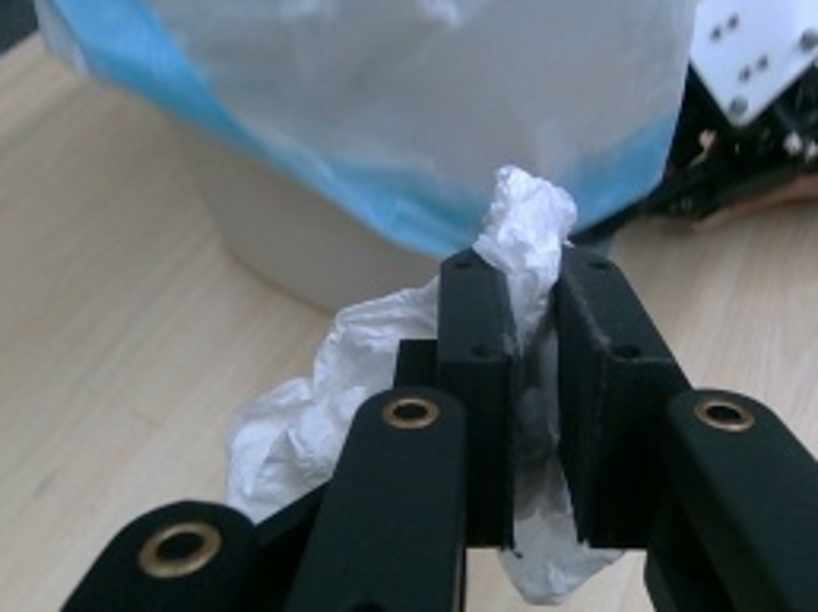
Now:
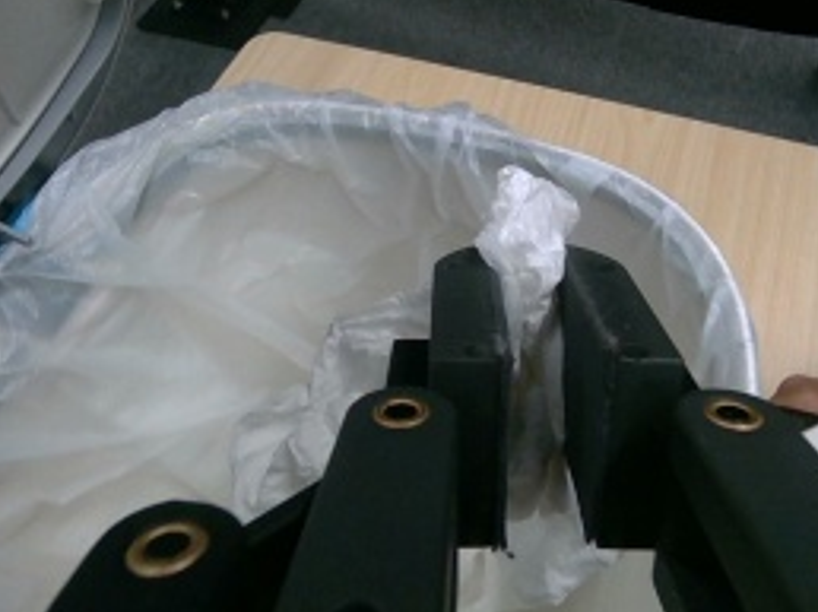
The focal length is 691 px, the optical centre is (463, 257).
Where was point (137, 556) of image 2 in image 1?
on the gripper
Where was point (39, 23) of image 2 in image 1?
out of view
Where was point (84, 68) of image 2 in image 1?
out of view
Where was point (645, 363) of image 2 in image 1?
on the gripper
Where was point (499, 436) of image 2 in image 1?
on the gripper
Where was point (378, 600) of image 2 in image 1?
on the gripper
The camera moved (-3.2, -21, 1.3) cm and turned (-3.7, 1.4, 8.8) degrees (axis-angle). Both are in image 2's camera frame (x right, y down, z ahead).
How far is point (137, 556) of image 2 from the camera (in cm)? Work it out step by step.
In image 1: it moves with the camera, so can't triangulate
Estimated depth ≈ 5.5 cm
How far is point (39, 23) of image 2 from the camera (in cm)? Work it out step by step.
In image 1: out of view, so can't triangulate
Estimated depth ≈ 18.4 cm
